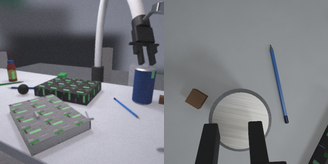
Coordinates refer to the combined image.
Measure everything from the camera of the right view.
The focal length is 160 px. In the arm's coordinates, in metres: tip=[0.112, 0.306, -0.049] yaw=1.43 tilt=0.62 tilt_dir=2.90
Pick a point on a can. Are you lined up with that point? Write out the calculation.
Can: at (238, 116)
Going straight down, the gripper lands at: (233, 127)
Error right in the image ≈ 0.005 m
Error up in the image ≈ 0.011 m
Image right, in the arm's axes = (cos(yaw), sin(yaw)) = (cos(1.43), sin(1.43)) = (0.140, 0.990)
Image up, in the arm's axes = (-sin(yaw), cos(yaw)) = (-0.990, 0.140)
Move = error right · image right + error up · image up = 0.005 · (0.140, 0.990) + 0.011 · (-0.990, 0.140) = (-0.010, 0.006) m
New position = tip + move = (0.112, 0.306) + (-0.010, 0.006) = (0.102, 0.312) m
Length of the move = √((-0.010)² + 0.006²) = 0.012 m
Lined up (within 0.02 m)? 0.012 < 0.02, so yes
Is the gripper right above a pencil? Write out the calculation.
Pencil: at (278, 85)
Going straight down, the gripper lands at: (233, 127)
Error right in the image ≈ 0.085 m
Error up in the image ≈ 0.044 m
Image right, in the arm's axes = (cos(yaw), sin(yaw)) = (cos(1.43), sin(1.43)) = (0.140, 0.990)
Image up, in the arm's axes = (-sin(yaw), cos(yaw)) = (-0.990, 0.140)
Move = error right · image right + error up · image up = 0.085 · (0.140, 0.990) + 0.044 · (-0.990, 0.140) = (-0.032, 0.090) m
New position = tip + move = (0.112, 0.306) + (-0.032, 0.090) = (0.080, 0.396) m
Length of the move = √((-0.032)² + 0.090²) = 0.096 m
Lined up (within 0.02 m)? 0.096 ≥ 0.02, so no
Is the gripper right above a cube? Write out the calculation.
Cube: at (196, 98)
Going straight down, the gripper lands at: (233, 127)
Error right in the image ≈ -0.058 m
Error up in the image ≈ 0.028 m
Image right, in the arm's axes = (cos(yaw), sin(yaw)) = (cos(1.43), sin(1.43)) = (0.140, 0.990)
Image up, in the arm's axes = (-sin(yaw), cos(yaw)) = (-0.990, 0.140)
Move = error right · image right + error up · image up = -0.058 · (0.140, 0.990) + 0.028 · (-0.990, 0.140) = (-0.036, -0.054) m
New position = tip + move = (0.112, 0.306) + (-0.036, -0.054) = (0.076, 0.252) m
Length of the move = √((-0.036)² + (-0.054)²) = 0.065 m
Lined up (within 0.02 m)? 0.065 ≥ 0.02, so no
